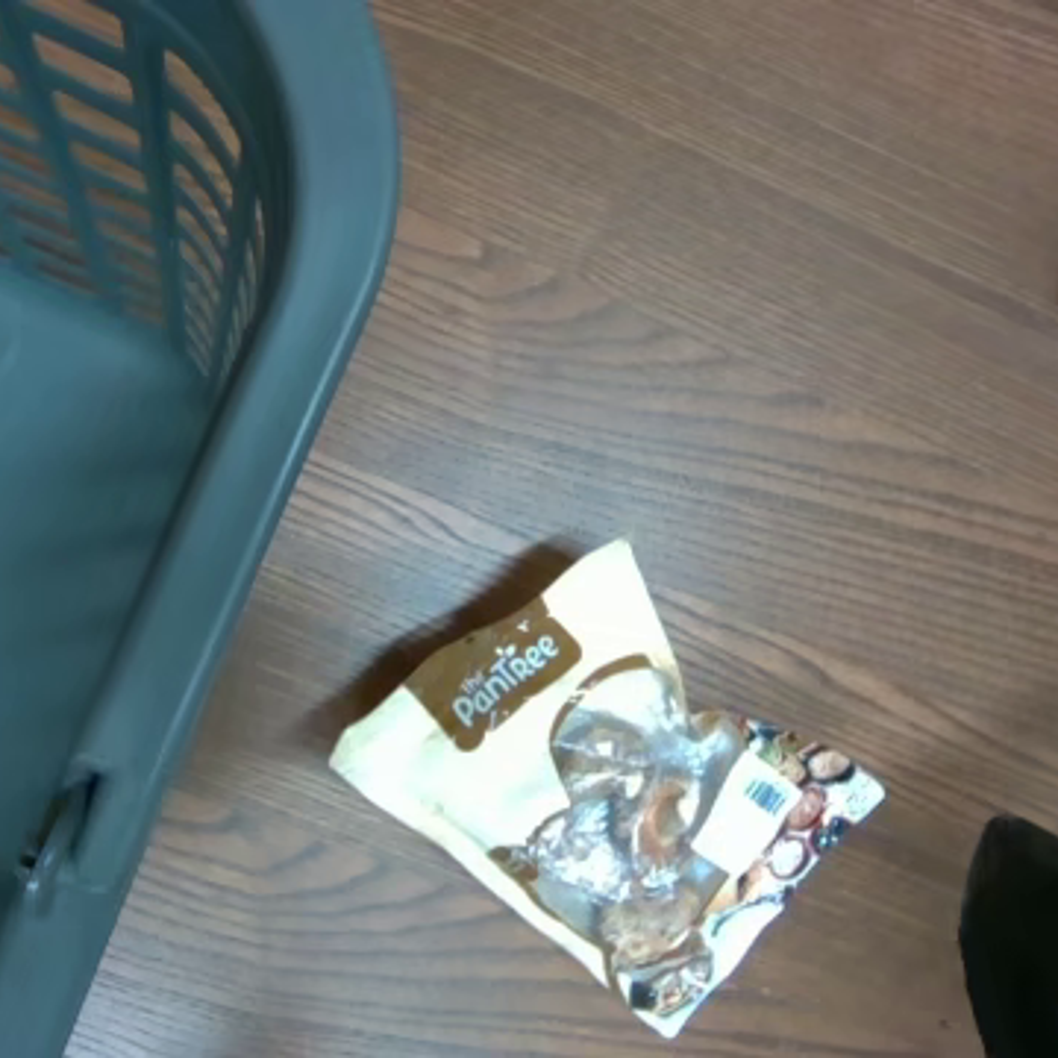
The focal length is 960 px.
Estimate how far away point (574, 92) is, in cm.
46.5
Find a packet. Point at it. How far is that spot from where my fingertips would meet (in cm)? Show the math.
Where the fingertips would meet: at (439, 870), depth ≈ 9.5 cm
Packet: at (636, 812), depth ≈ 41.5 cm
Ahead = object depth - fingertip depth = 41.5 - 9.5 = 32.0 cm
Right of the fingertips ≈ 8.2 cm
Down from the fingertips ≈ 8.8 cm
Total distance = √(ahead² + right² + down²) = √(32.0² + 8.2² + 8.8²) = 34.2 cm
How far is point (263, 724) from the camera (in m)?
0.42
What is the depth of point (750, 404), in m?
0.47
